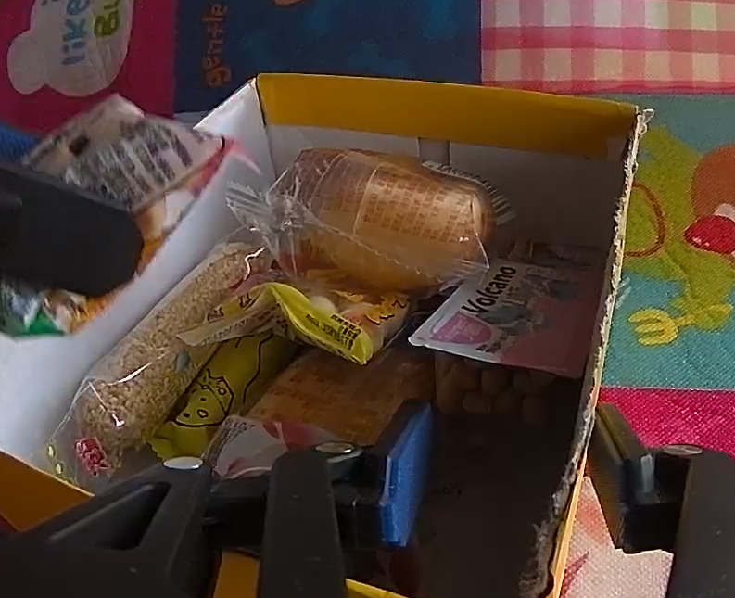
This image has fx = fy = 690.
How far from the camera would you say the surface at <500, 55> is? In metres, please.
Seen from the camera, the surface at <500, 55> lies at a depth of 0.365 metres.
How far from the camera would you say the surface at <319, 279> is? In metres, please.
Seen from the camera, the surface at <319, 279> lies at a depth of 0.210 metres.
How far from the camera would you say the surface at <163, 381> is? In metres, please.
Seen from the camera, the surface at <163, 381> lies at a depth of 0.202 metres.
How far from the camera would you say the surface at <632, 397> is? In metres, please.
Seen from the camera, the surface at <632, 397> lies at a depth of 0.227 metres.
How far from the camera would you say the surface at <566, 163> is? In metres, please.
Seen from the camera, the surface at <566, 163> lies at a depth of 0.245 metres.
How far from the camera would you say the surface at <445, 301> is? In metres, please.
Seen from the camera, the surface at <445, 301> lies at a depth of 0.191 metres.
